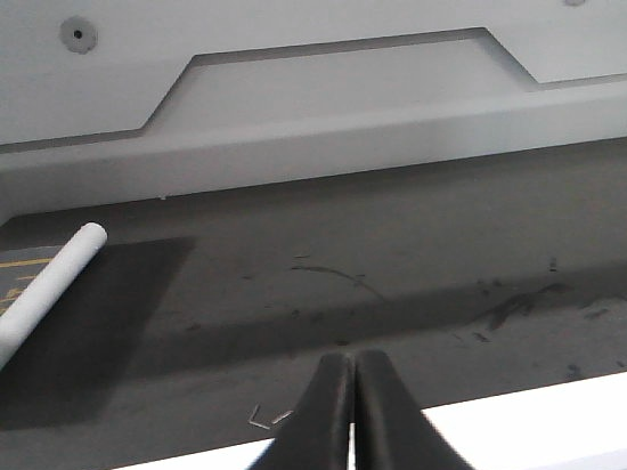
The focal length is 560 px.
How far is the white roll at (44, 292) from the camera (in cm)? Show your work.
True span ≈ 3.2 cm
Edges: (31, 282), (55, 301)
Span in the image = √((55 − 31)² + (301 − 282)²) = 31 px
Depth = focal length × true span ÷ span in the image = 560 × 3.2 ÷ 31 = 57.8 cm
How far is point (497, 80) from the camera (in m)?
1.042
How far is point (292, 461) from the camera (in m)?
0.076
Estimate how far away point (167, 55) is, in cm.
91.1
